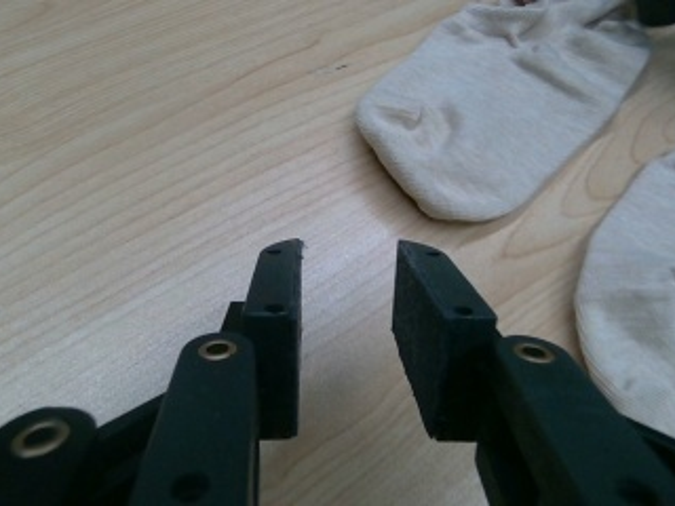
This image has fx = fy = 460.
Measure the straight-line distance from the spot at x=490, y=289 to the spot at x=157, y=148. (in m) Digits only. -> 0.129
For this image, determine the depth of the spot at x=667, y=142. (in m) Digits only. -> 0.192
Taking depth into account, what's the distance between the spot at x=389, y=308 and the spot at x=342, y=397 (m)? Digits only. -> 0.031
